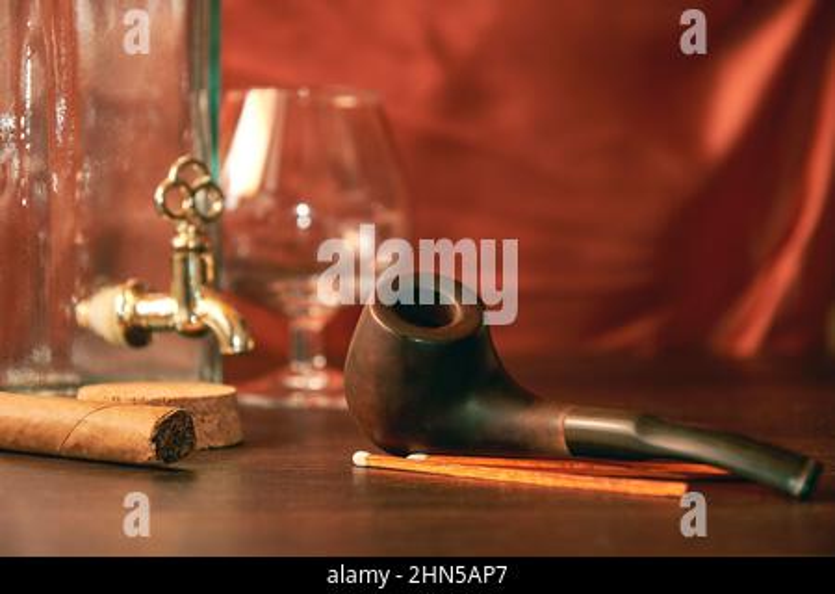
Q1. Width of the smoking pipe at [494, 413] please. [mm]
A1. 43 mm.

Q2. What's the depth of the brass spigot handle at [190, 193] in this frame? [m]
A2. 0.727 m.

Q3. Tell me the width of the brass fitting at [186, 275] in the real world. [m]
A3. 0.063 m.

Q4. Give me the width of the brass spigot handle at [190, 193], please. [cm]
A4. 2.3 cm.

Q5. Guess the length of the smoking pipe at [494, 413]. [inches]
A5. 5.4 in.

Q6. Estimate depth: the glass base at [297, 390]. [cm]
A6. 83.4 cm.

